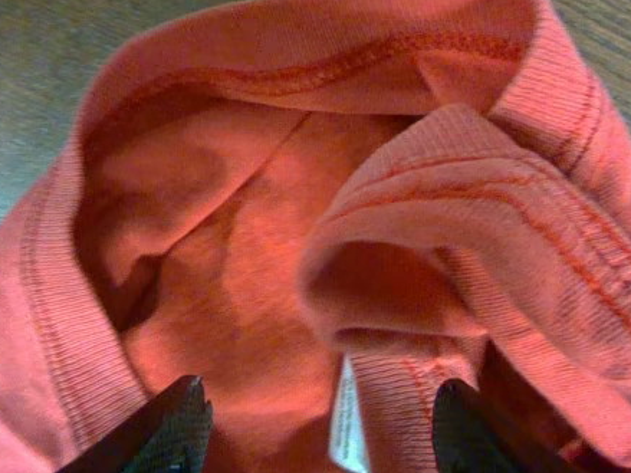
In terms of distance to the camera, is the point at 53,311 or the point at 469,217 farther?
the point at 53,311

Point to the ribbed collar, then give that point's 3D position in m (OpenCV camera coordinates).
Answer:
(293, 72), at (-0.006, -0.049, 0.137)

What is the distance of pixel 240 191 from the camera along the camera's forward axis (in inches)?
6.05

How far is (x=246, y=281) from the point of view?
0.154m

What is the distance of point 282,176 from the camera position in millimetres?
153

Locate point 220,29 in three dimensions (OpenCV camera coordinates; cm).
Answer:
(-2.6, -5.7, 12.8)

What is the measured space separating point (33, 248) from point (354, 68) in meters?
0.101

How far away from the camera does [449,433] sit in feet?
0.286

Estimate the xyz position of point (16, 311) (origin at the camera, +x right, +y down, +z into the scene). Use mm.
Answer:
(-77, 19, 120)

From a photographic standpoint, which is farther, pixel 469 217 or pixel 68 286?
pixel 68 286

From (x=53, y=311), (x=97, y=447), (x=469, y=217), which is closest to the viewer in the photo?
(x=97, y=447)

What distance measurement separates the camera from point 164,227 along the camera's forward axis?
146mm

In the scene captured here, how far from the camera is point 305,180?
0.502 feet

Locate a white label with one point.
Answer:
[349,433]

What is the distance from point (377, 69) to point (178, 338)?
102mm

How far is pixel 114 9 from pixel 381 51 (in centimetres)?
10.0

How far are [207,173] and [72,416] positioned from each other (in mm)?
76

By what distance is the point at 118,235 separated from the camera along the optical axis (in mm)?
141

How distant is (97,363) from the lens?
12.0 centimetres
